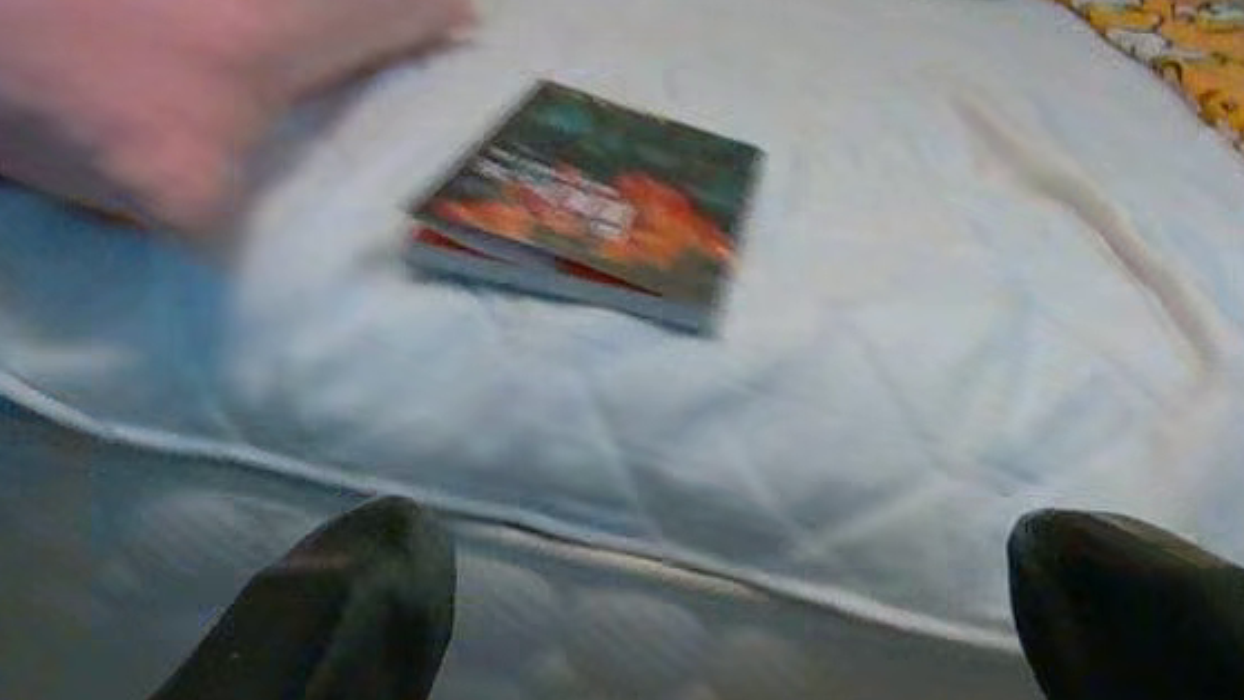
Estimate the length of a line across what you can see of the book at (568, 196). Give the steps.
Actual size ~ 14.2 cm
Edge pixels: (452, 169), (738, 237)
Size in the image = sqrt((738 - 452)**2 + (237 - 169)**2) = 294 px
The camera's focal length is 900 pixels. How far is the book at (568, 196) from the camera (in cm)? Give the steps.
Distance from the camera = focal length * actual size / size in the image = 900 * 14.2 / 294 = 43.5 cm
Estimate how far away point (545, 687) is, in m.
0.41
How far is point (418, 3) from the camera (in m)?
0.57
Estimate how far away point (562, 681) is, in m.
0.41
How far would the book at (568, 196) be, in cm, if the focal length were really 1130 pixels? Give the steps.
Distance from the camera = focal length * actual size / size in the image = 1130 * 14.2 / 294 = 54.6 cm
